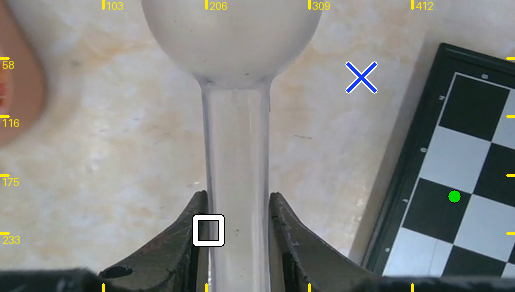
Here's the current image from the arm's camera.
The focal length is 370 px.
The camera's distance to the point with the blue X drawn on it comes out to 263 millimeters.
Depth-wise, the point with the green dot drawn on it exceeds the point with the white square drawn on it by 123 millimeters.
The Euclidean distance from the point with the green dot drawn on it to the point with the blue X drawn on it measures 103 millimeters.
